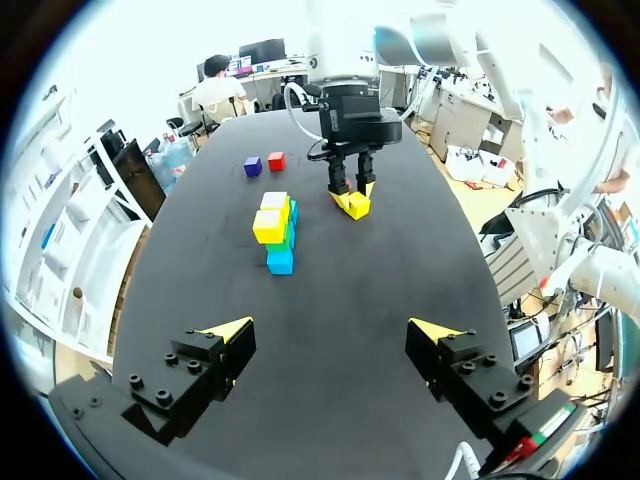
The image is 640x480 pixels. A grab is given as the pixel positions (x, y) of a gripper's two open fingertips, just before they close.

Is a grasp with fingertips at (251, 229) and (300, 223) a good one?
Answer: Yes

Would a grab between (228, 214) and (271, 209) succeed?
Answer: No

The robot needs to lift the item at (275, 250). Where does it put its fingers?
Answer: [[248, 231], [303, 223]]

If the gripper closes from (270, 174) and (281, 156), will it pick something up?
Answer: Yes

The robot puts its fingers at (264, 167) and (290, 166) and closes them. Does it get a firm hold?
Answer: Yes

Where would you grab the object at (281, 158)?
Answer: [[266, 165], [289, 164]]

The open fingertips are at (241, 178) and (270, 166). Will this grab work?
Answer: No

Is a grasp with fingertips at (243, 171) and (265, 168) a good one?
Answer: Yes

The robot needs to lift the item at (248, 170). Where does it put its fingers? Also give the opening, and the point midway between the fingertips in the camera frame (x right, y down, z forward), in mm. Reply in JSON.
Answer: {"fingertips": [[240, 176], [267, 163]], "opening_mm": 69, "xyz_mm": [-169, -169, 432]}

